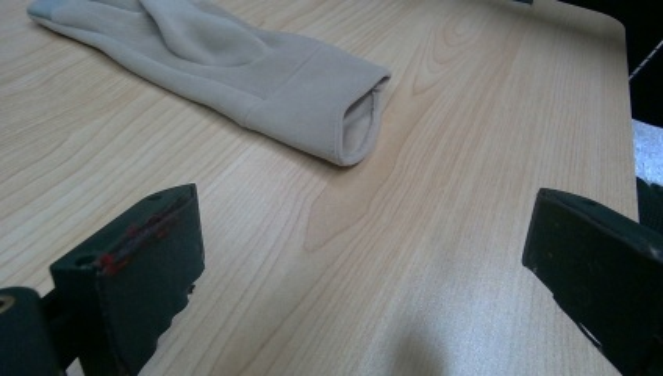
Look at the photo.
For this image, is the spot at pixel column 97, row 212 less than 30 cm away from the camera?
Yes.
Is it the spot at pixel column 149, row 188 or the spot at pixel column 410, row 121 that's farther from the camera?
The spot at pixel column 410, row 121.
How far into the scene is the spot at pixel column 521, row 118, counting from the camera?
20.5 cm.
